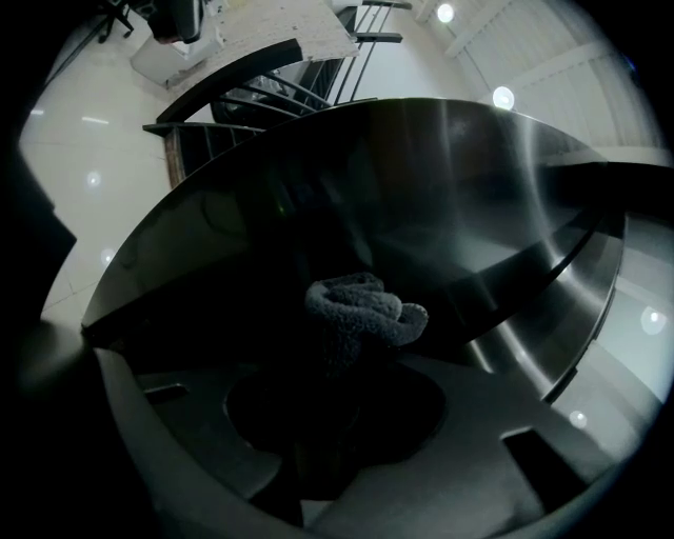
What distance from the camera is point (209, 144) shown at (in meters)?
0.945

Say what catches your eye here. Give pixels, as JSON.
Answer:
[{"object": "cloth", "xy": [363, 311]}]

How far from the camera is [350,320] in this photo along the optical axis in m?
0.084
